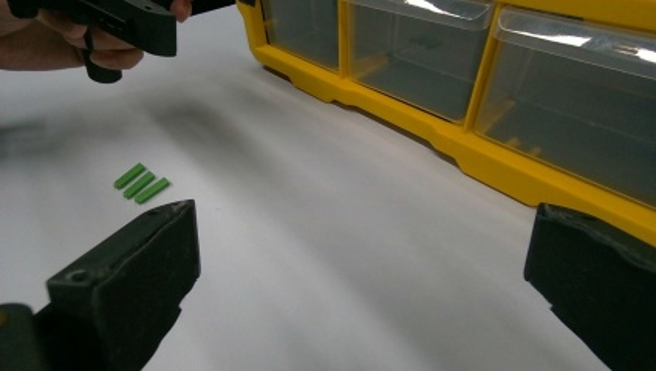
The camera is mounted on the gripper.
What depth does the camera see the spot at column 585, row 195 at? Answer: The spot at column 585, row 195 sits about 7.4 inches away.
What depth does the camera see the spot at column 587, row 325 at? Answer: The spot at column 587, row 325 sits about 2.8 inches away.
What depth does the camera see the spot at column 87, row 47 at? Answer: The spot at column 87, row 47 sits about 8.1 inches away.
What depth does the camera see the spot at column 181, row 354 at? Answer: The spot at column 181, row 354 sits about 6.3 inches away.
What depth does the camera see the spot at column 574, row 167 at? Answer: The spot at column 574, row 167 sits about 7.6 inches away.
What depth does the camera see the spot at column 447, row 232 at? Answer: The spot at column 447, row 232 sits about 7.8 inches away.
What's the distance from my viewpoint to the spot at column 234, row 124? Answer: 11.9 inches.
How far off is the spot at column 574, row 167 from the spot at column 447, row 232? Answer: It comes to 3.2 inches.
